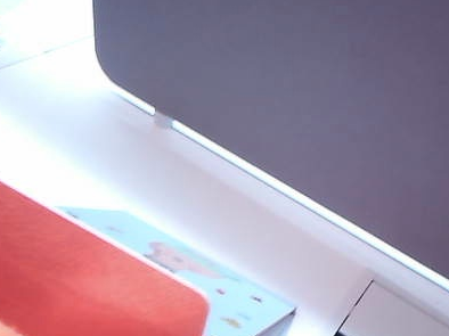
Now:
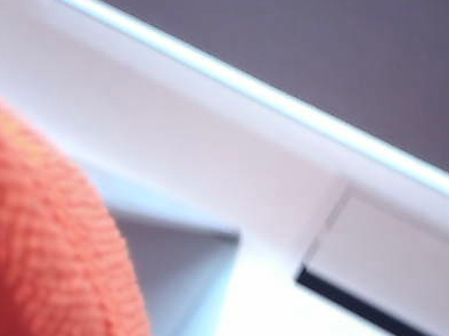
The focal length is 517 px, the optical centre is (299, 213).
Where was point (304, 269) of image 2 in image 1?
[337, 332]
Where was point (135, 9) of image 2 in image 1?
[236, 148]
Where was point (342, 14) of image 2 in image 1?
[371, 168]
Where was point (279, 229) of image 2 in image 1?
[322, 304]
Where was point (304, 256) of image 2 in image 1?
[338, 324]
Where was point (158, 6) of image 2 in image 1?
[252, 148]
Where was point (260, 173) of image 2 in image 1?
[311, 264]
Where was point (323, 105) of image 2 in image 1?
[357, 220]
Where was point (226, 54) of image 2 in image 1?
[294, 181]
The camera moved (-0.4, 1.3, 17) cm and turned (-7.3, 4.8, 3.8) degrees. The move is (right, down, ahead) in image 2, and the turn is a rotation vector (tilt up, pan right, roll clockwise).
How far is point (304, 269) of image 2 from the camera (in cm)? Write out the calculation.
Match in image 1: (337, 332)
Lens distortion: small
Corrected for the turn = (337, 332) rotated by (7.3, -4.8, -3.8) degrees = (299, 263)
Parallax in y = 263 − 269 = -6 px, too small to triangulate
Depth by eye ≈ 30.5 cm
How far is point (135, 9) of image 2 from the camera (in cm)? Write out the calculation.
Match in image 1: (236, 148)
Lens distortion: small
Corrected for the turn = (236, 148) rotated by (7.3, -4.8, -3.8) degrees = (183, 84)
Parallax in y = 84 − 9 = 75 px
Pixels from centre = 84 − 213 = -129 px
Depth = (focal length × move down − pixels from centre × move ahead) ÷ parallax = (517 × 1.3 − (-129) × 17) ÷ 75 = (672.1 − (-2193)) ÷ 75 = 2865.1 ÷ 75 = 38.2 cm
